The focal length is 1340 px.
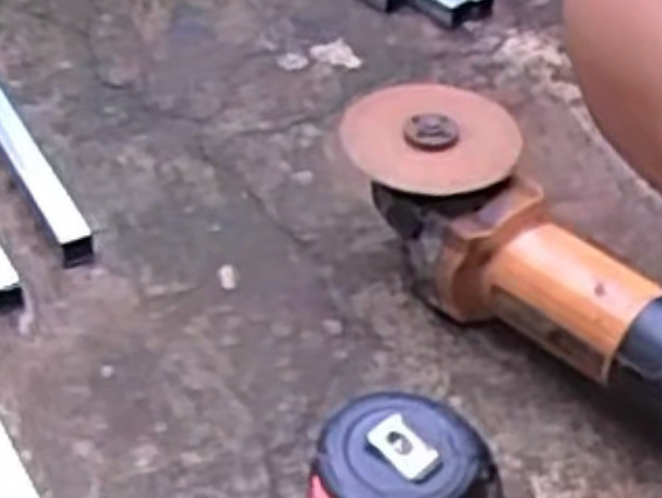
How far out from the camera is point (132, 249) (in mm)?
780

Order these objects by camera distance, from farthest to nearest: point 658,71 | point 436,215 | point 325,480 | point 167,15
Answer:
point 167,15 → point 436,215 → point 325,480 → point 658,71

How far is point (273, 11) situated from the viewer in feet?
3.148

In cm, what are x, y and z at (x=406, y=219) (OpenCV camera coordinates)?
(4.0, -1.6, 72.7)

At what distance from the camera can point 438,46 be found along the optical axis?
3.112 ft

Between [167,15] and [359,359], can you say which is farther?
[167,15]

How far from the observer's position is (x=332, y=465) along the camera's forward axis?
637 mm

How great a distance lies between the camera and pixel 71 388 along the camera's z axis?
2.309ft

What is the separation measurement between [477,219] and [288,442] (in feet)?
0.496

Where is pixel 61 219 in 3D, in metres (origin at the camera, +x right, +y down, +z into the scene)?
(-0.159, -0.017, 0.786)

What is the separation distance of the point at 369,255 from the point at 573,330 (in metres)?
0.147

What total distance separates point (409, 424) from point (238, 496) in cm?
9.1

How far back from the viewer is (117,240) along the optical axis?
781 millimetres

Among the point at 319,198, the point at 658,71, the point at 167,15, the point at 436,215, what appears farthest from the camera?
the point at 167,15

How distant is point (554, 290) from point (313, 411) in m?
0.137

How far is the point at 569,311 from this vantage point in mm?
683

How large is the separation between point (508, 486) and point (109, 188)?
302 millimetres

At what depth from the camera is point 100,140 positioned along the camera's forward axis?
2.795 ft

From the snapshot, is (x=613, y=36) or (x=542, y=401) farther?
(x=542, y=401)

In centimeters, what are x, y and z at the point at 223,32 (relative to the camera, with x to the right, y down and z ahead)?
(-7.6, -15.4, 94.8)

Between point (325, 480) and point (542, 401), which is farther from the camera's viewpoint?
point (542, 401)

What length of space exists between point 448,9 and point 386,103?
24.3cm

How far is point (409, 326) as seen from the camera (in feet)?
2.470
